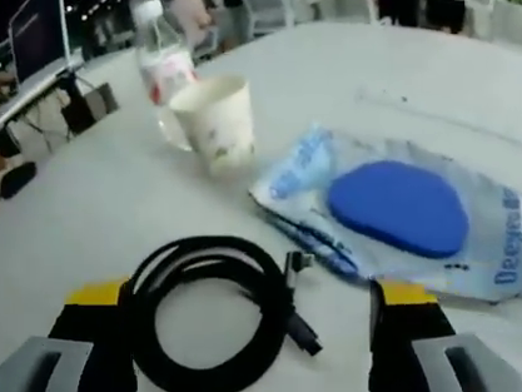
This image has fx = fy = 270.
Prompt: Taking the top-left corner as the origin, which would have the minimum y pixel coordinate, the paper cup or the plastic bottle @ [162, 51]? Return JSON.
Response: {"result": "the plastic bottle"}

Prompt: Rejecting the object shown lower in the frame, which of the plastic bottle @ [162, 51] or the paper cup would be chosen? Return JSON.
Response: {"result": "the plastic bottle"}

